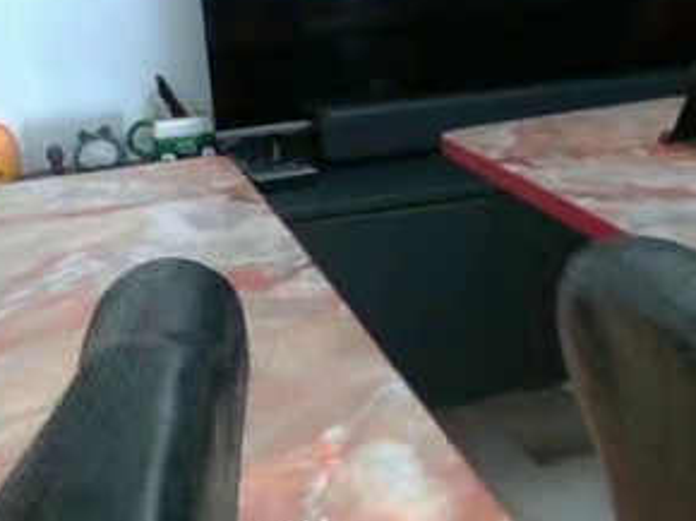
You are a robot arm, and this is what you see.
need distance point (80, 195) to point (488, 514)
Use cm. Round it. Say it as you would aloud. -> Sixty centimetres.
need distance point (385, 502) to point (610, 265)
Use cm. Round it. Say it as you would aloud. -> Thirty centimetres.
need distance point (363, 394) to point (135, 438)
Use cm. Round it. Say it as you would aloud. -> Forty-one centimetres.
